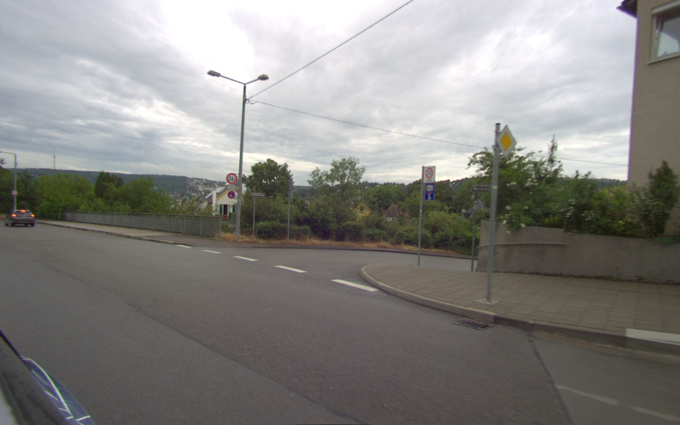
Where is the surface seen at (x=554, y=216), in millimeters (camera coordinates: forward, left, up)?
(9241, -5734, -124)

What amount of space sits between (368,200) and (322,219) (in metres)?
30.1

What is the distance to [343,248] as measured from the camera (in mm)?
20549

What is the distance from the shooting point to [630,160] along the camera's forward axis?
961cm

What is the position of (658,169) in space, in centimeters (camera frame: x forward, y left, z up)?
(907, -830, 105)

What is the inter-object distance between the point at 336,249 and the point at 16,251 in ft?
45.6

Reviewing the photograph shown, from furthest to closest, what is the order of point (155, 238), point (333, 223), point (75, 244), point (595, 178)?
point (333, 223) > point (155, 238) > point (75, 244) > point (595, 178)

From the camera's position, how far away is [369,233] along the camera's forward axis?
2355 cm

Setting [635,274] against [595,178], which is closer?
[635,274]

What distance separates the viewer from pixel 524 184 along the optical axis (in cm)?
1067

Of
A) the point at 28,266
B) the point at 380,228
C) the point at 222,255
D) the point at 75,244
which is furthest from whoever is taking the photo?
the point at 380,228

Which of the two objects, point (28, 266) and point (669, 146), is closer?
point (669, 146)

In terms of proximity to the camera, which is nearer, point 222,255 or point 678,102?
point 678,102

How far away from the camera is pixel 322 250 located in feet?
60.9

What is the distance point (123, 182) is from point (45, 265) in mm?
46931

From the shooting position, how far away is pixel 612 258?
796cm

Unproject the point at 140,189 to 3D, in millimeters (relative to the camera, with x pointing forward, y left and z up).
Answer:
(47231, 25958, 2882)

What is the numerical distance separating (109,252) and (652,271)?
16917mm

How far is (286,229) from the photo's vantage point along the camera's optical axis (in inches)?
815

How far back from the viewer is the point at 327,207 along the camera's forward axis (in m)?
23.1

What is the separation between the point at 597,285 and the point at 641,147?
4.69 m

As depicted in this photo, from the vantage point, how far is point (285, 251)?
16353 millimetres

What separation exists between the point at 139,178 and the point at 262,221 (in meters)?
34.6
